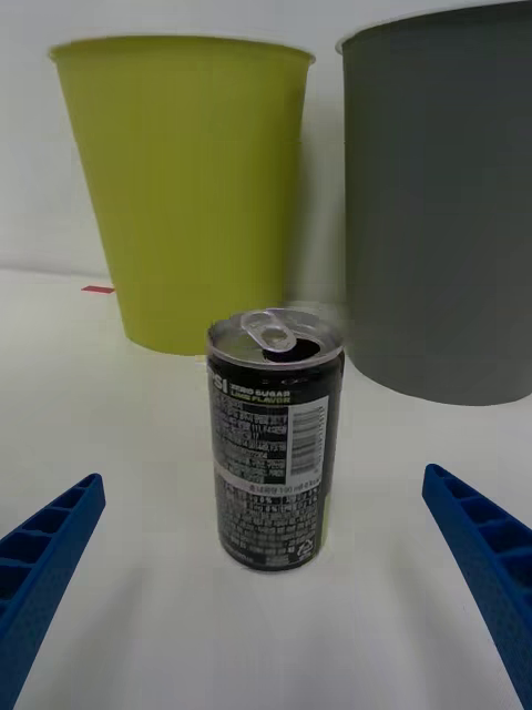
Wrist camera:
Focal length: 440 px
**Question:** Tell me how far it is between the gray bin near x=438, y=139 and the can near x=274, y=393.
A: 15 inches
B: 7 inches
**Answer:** B

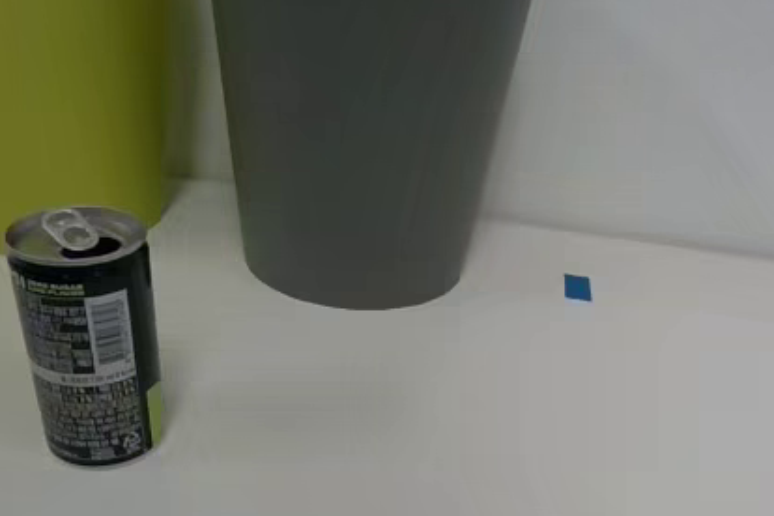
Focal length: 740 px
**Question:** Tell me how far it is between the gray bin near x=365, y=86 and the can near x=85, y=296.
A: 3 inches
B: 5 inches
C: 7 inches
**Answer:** C

